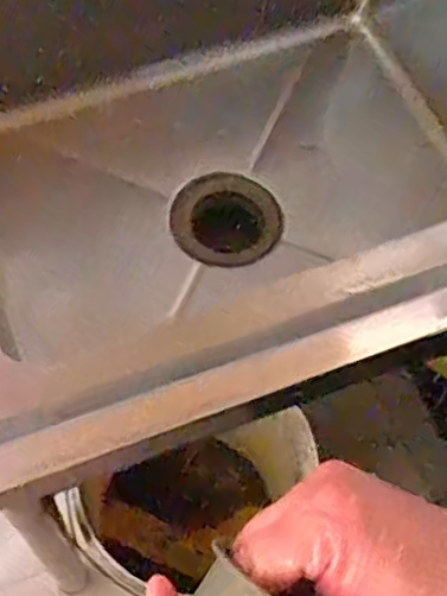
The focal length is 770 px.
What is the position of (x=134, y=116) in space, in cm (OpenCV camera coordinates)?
(-10.0, -19.7, 86.0)

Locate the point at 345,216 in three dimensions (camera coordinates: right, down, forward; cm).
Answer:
(13.6, -8.9, 89.6)

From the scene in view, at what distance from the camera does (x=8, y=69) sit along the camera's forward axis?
0.80 metres

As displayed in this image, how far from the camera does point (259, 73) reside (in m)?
0.86

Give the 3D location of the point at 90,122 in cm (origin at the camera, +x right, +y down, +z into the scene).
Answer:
(-14.6, -18.7, 84.2)

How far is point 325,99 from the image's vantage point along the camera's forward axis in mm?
869

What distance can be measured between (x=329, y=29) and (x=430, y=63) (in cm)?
12.9

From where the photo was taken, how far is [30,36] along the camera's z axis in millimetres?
782

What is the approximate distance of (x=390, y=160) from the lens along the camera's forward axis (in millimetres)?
868

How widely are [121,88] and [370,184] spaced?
0.958 ft

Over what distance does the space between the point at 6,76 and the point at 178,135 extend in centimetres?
19.3

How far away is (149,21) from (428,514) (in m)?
0.66

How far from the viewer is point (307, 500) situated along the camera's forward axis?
0.868 feet

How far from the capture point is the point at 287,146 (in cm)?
87.8

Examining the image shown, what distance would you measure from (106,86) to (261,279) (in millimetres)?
274

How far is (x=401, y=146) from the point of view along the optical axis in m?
0.87

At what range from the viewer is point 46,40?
31.11 inches
